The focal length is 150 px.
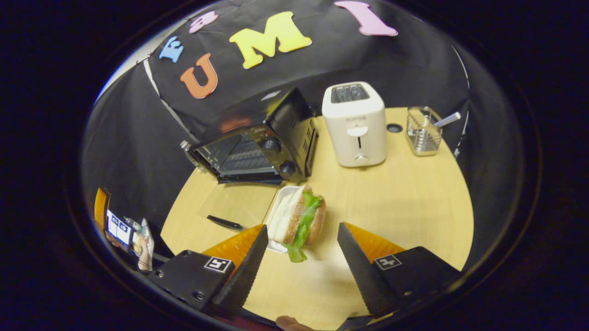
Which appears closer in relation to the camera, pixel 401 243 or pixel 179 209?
pixel 401 243

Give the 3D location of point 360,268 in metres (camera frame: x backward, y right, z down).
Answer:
(-0.072, 0.044, 0.078)

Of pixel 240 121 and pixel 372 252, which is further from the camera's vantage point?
pixel 240 121

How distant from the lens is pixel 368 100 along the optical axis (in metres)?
0.232

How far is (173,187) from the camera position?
90.5cm

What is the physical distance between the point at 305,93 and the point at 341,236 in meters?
0.635

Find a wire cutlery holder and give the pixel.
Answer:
(424, 134)

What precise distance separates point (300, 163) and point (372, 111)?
19.9 centimetres

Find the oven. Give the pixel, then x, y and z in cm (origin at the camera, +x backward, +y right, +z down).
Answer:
(257, 142), at (-29.0, -7.9, -6.0)

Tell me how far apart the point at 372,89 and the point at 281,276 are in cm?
48.8

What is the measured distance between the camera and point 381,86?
442 mm

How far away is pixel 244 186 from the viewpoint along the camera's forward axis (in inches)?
17.56

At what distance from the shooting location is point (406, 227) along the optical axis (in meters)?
0.188

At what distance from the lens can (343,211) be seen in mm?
270

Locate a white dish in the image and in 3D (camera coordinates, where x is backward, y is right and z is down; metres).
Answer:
(277, 247), at (-0.256, -0.037, 0.180)

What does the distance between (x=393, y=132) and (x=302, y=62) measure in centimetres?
46.7

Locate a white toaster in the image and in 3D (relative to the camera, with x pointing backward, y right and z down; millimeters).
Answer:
(355, 124), at (-246, 107, -91)

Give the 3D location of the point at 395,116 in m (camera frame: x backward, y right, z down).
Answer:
(-0.442, 0.380, -0.226)

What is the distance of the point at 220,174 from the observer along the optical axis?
483 mm

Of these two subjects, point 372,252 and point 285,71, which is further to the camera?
point 285,71

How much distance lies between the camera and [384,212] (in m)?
0.233
